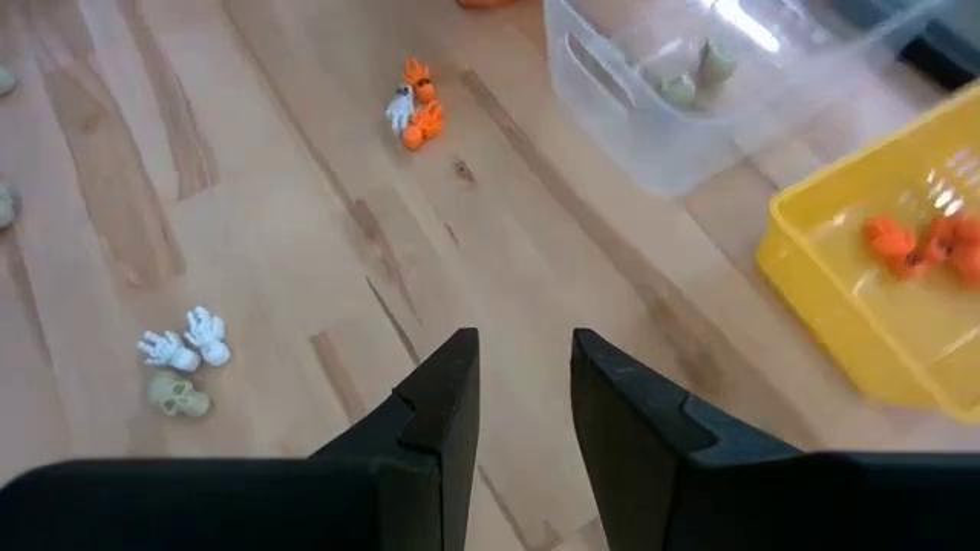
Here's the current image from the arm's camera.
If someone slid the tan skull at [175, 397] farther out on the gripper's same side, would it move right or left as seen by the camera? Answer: left
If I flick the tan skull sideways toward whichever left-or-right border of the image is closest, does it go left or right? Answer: left
